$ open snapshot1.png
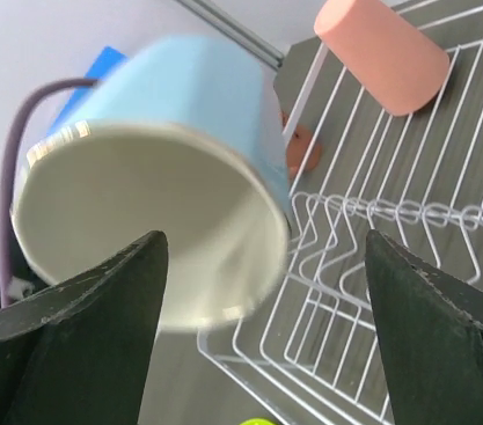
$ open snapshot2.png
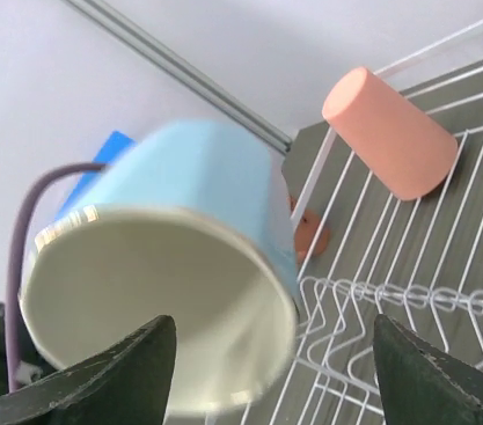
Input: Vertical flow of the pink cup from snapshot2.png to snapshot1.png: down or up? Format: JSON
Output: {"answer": "up"}
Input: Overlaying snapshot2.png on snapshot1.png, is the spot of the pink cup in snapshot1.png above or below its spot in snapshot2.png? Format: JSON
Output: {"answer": "above"}
